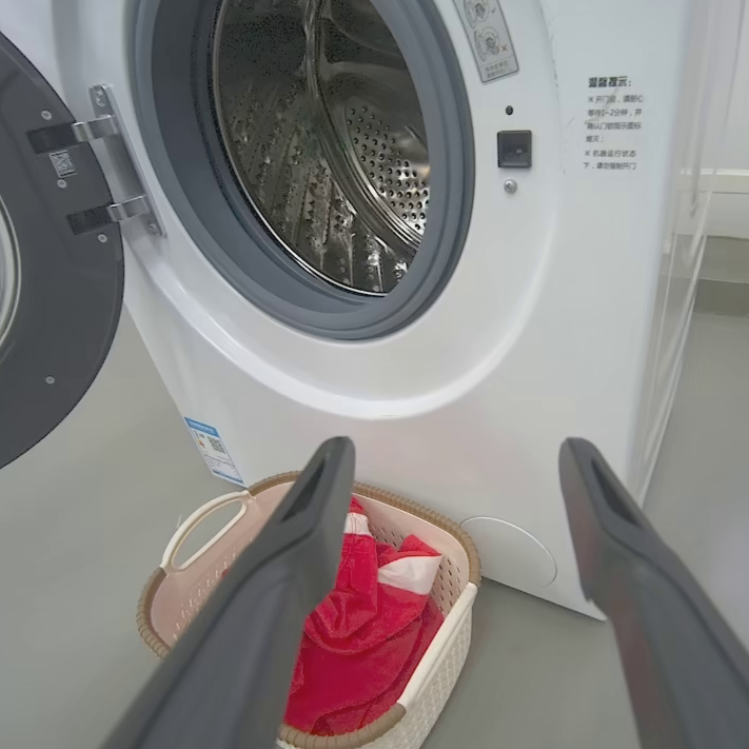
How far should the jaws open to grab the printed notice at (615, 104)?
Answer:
3.2 centimetres.
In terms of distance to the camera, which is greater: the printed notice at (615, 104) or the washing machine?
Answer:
The washing machine.
